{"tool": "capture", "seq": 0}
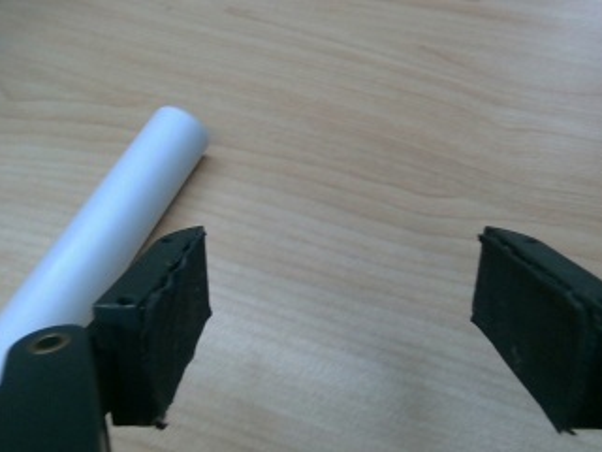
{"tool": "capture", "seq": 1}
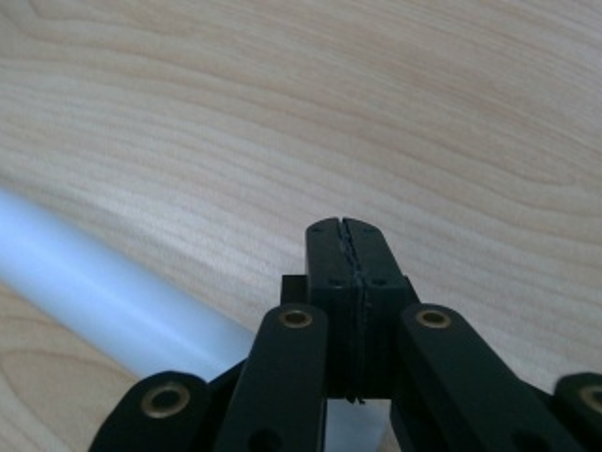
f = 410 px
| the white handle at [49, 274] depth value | 12.6 cm |
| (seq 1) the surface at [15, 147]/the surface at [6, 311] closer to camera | the surface at [6, 311] |
